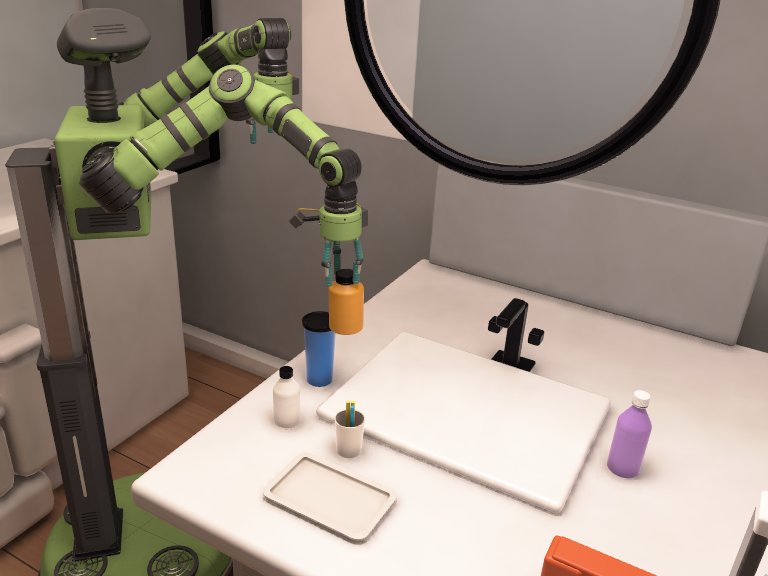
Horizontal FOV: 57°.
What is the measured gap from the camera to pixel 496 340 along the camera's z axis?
182.8 centimetres

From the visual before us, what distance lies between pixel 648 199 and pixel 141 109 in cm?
127.5

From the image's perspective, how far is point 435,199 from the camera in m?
2.124

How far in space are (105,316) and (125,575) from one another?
3.068ft

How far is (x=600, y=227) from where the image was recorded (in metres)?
1.905

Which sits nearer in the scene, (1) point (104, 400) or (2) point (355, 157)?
(2) point (355, 157)

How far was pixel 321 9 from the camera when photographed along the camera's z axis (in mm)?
2411

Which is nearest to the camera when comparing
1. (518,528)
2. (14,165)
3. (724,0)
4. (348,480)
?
(518,528)

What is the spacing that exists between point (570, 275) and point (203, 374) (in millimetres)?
1841

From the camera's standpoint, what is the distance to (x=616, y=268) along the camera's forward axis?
192.7cm

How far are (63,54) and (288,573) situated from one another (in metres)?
1.061

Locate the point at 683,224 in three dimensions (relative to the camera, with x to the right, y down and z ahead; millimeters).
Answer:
(764, -162, 1796)

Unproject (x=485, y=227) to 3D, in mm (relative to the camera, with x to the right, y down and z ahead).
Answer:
(299, -178, 2076)

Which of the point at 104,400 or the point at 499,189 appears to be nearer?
the point at 499,189

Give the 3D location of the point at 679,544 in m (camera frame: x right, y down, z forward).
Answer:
(0.520, 0.451, 1.239)

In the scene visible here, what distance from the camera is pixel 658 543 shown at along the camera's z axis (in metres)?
1.239

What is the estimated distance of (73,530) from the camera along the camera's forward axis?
1.930m

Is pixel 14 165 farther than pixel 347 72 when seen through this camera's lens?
No

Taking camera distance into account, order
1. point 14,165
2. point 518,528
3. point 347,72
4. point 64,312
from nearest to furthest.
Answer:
point 518,528 < point 14,165 < point 64,312 < point 347,72

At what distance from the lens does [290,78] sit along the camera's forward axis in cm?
153.6

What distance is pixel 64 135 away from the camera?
4.602ft

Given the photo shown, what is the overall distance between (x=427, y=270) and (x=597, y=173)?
23.66 inches

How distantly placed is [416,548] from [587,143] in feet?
4.631
